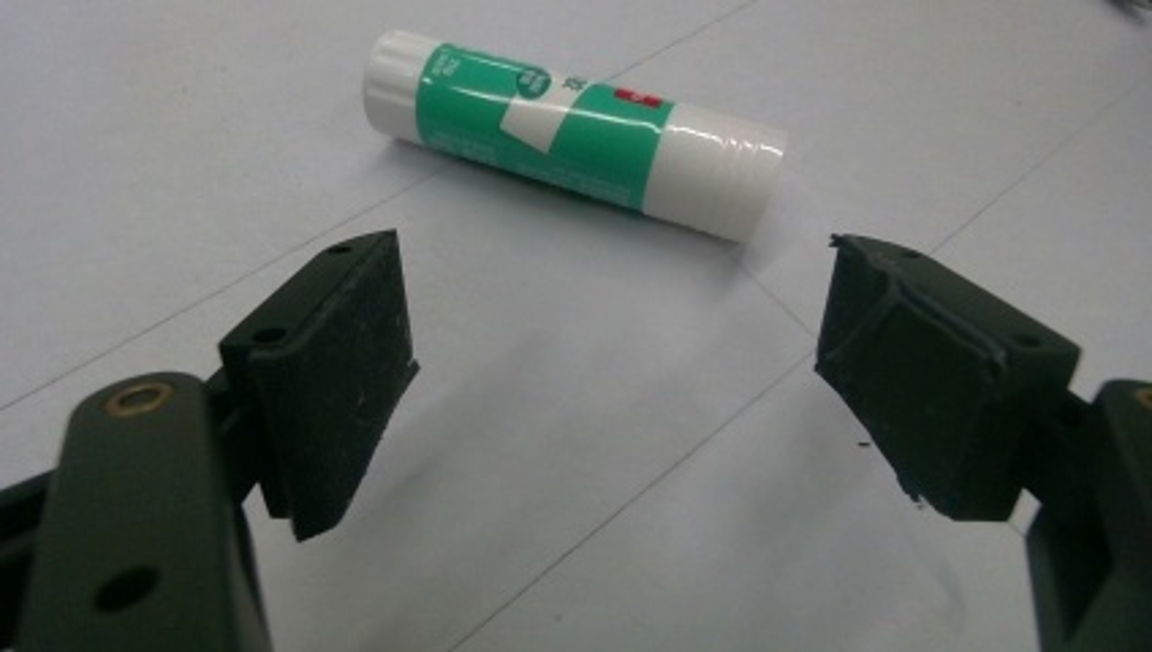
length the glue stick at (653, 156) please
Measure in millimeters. 95
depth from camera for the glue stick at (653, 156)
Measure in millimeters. 126
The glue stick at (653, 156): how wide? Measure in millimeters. 24
